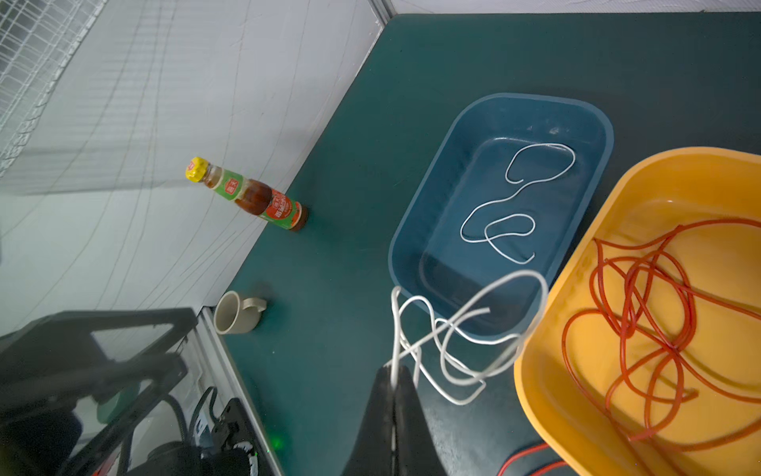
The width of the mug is 8.0 centimeters.
